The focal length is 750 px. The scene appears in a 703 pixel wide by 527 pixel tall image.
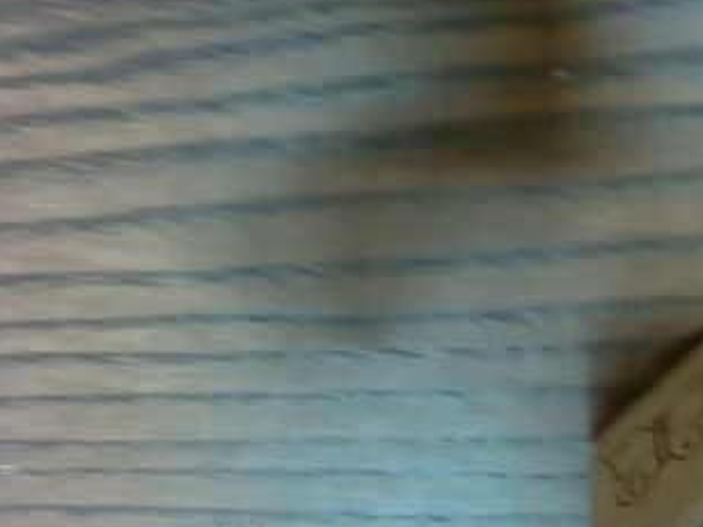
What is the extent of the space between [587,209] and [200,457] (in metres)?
0.078

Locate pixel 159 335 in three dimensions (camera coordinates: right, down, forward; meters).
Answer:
(-0.030, 0.012, 0.126)

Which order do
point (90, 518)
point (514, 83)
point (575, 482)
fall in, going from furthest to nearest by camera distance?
point (90, 518)
point (575, 482)
point (514, 83)

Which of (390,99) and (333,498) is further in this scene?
(333,498)

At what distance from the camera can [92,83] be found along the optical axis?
0.370 feet

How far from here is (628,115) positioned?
0.327ft

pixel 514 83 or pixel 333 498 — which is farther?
pixel 333 498

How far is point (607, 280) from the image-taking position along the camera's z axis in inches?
4.26

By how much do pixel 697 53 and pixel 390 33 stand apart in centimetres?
4.1

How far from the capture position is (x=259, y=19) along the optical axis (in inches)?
4.14

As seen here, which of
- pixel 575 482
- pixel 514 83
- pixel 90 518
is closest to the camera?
pixel 514 83

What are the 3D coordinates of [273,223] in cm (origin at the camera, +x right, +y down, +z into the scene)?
(-1.1, -0.6, 11.5)

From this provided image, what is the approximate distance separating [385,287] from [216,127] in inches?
1.33

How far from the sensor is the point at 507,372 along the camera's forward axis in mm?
117

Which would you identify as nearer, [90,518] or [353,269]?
[353,269]

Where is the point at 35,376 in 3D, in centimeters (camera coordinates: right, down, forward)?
(-5.2, 1.9, 13.3)

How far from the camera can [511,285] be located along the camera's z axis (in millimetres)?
112

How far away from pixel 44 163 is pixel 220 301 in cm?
3.2

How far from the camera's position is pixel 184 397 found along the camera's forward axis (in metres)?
0.129

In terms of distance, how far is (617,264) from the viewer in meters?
0.107

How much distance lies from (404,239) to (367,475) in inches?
1.72

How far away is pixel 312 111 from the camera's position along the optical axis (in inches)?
4.26

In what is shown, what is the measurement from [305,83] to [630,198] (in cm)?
4.9
